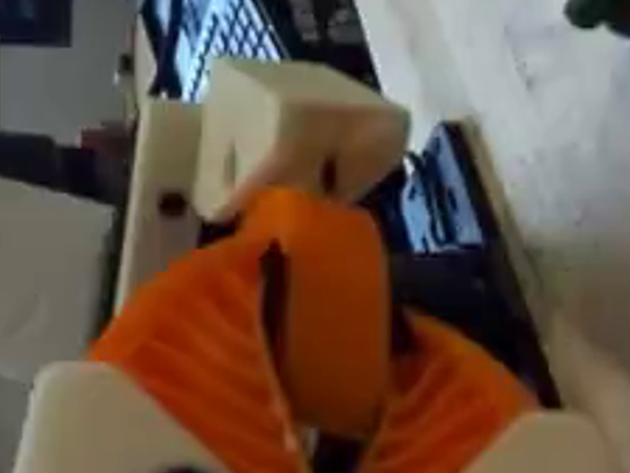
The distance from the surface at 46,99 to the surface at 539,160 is 305 centimeters.
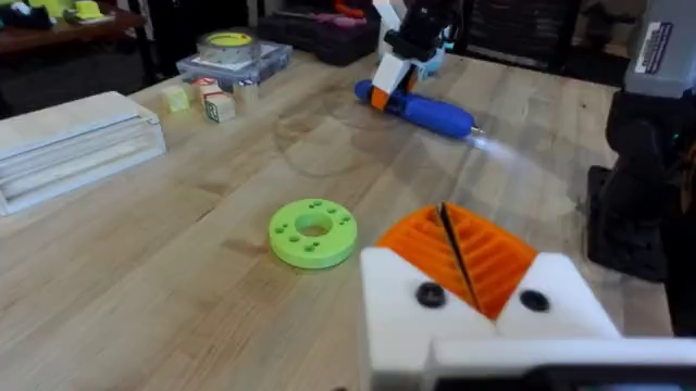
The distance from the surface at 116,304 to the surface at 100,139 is 24 centimeters.
